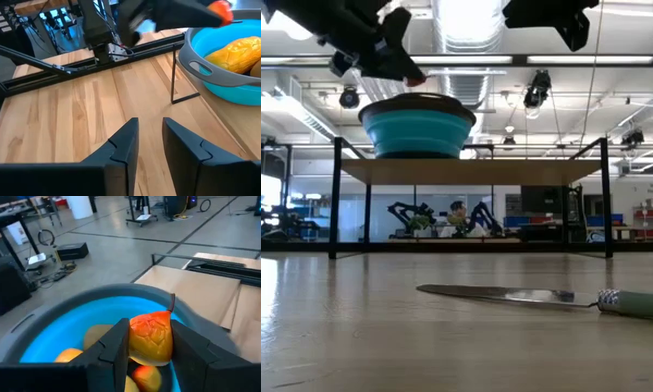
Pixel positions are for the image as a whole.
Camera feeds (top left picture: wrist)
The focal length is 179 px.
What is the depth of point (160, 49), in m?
0.65
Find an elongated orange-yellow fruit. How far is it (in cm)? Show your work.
Pixel: (236, 51)
Endpoints: (233, 41), (248, 70)
Apparent size = sqrt((248 - 233)^2 + (70 - 41)^2) = 33 px
Actual size ≈ 5.4 cm
Distance from the camera = focal length * actual size / apparent size = 179 * 5.4 / 33 = 29.3 cm
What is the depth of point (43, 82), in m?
0.61
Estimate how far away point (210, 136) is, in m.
0.40
